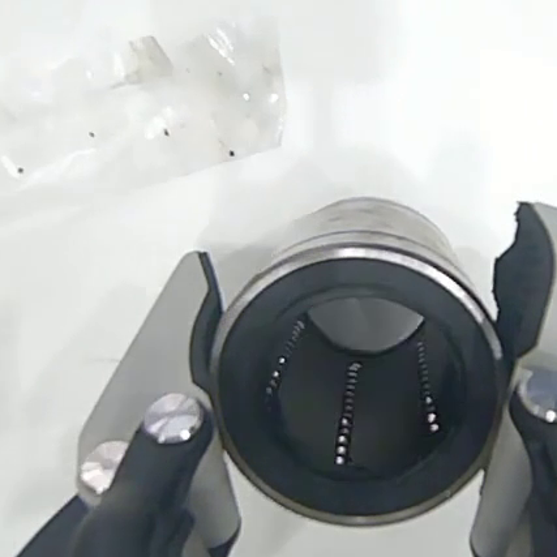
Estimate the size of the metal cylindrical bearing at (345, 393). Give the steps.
Physical size ≈ 4.9 cm
Endpoints: (252, 482), (466, 280)
Apparent size = √((466 - 252)² + (482 - 280)²) = 294 px
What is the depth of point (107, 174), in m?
0.167
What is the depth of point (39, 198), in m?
0.166
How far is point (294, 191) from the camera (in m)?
0.173
